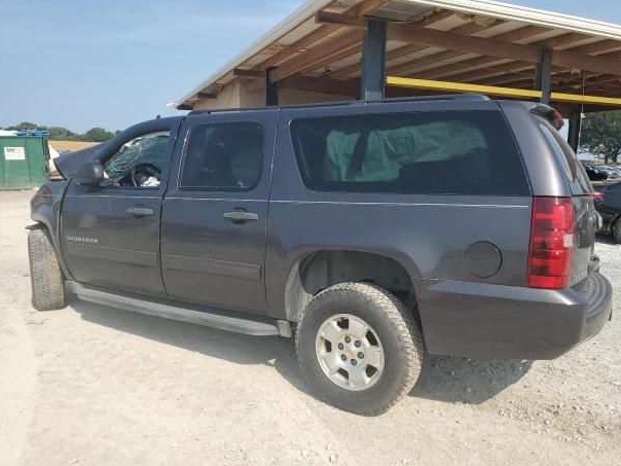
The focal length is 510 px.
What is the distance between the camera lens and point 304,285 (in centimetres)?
343

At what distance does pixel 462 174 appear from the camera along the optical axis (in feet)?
9.13

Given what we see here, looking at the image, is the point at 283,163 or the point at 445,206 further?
the point at 283,163

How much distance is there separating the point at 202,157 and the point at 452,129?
191cm

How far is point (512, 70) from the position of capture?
1140cm

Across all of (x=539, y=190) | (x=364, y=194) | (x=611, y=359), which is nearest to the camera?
(x=539, y=190)

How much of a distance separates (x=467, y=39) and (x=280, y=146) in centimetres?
621

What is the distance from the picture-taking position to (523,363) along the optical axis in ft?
12.5

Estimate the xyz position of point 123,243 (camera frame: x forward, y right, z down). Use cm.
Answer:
(411, -151, 8)

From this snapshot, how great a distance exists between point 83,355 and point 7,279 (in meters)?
3.15

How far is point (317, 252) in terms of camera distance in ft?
10.8

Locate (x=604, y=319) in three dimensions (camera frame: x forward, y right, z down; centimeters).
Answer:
(295, 172, 51)

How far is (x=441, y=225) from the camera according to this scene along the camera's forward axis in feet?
9.03

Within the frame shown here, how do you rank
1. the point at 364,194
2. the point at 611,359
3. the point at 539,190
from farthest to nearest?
the point at 611,359, the point at 364,194, the point at 539,190

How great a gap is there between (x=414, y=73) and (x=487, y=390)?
33.9 ft

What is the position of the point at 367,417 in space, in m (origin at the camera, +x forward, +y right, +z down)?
(3.09, 0.35, 1.12)

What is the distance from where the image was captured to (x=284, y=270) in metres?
3.30

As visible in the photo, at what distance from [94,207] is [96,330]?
1123mm

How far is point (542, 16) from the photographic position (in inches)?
294

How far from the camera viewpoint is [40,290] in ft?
16.3

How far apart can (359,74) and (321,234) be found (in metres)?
10.2

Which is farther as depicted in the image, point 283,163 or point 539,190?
point 283,163

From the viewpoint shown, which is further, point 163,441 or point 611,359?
point 611,359
